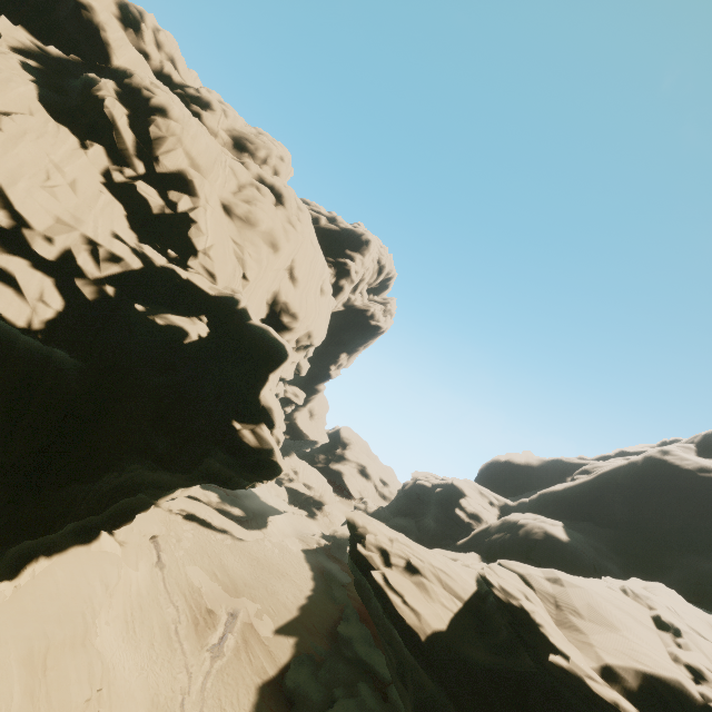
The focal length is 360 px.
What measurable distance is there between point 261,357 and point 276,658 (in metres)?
30.4

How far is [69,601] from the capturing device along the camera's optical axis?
22.4 meters

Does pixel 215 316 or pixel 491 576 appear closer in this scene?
pixel 215 316

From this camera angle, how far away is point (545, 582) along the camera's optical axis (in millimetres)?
17750

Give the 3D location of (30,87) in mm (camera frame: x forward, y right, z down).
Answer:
(17094, -15625, -12900)

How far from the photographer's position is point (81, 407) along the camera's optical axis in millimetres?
13242

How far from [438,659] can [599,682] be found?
5895mm

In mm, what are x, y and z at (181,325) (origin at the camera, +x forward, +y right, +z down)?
(13430, -6568, -1154)

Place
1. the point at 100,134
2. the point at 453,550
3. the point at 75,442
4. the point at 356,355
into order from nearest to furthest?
the point at 75,442, the point at 100,134, the point at 453,550, the point at 356,355

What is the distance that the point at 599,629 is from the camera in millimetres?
15219

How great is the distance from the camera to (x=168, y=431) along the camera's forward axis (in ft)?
45.8

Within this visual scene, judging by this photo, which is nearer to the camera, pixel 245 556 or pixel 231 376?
pixel 231 376

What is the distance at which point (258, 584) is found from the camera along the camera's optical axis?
123 ft

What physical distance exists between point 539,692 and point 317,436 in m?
56.8

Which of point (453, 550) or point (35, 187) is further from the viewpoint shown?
point (453, 550)

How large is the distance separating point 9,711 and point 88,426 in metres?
13.0

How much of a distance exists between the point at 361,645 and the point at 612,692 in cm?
2826

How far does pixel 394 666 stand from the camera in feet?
74.9

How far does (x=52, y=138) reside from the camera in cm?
1603

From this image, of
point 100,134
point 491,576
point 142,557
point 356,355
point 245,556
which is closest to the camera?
point 491,576

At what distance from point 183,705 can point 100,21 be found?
4903 cm

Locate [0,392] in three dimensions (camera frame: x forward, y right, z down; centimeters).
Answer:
(1262, -1260, 128)

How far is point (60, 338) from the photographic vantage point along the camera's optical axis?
1211 centimetres
